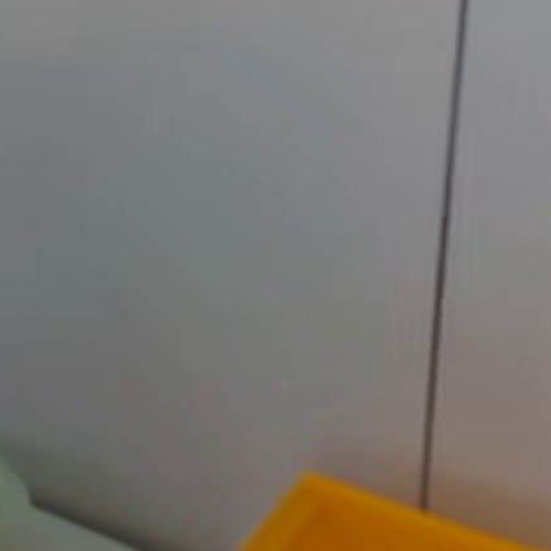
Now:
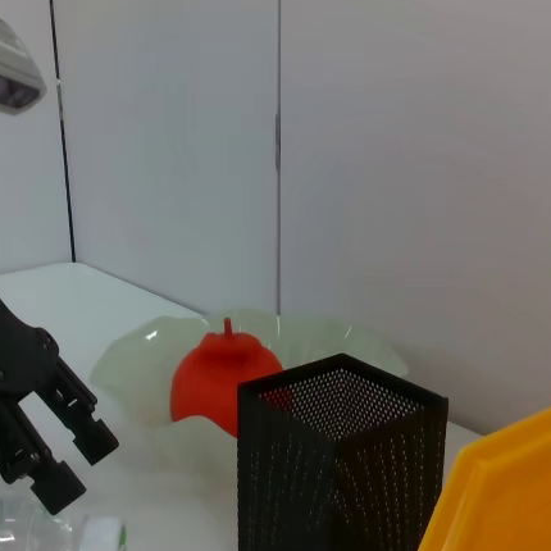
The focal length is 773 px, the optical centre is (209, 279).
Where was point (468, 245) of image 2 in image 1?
[81, 336]
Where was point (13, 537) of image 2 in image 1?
out of view
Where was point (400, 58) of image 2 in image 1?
out of view
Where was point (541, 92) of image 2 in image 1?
[128, 172]
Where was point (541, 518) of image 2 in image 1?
out of view
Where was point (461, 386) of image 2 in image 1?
[98, 487]
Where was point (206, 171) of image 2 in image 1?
out of view
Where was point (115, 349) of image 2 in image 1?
out of view
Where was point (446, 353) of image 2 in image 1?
[77, 452]
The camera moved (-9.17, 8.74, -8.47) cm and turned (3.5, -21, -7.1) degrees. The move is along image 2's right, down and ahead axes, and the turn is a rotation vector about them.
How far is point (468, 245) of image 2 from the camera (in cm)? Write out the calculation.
In image 1: (81, 336)
Lens distortion: small
Without the rotation = (81, 336) rotated by (-3.5, 21, 7.1) degrees = (358, 386)
Parallax in y = 386 - 245 = 141 px
Pixels from centre = 386 - 279 = 107 px
Depth = (focal length * move down - pixels from centre * move ahead) / parallax = (773 * 8.74 - 107 * (-8.47)) / 141 = (6756.02 - (-906.29)) / 141 = 7662.31 / 141 = 54.3 cm
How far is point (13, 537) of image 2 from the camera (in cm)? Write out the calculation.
In image 1: out of view, so can't triangulate
Estimated depth ≈ 38.0 cm
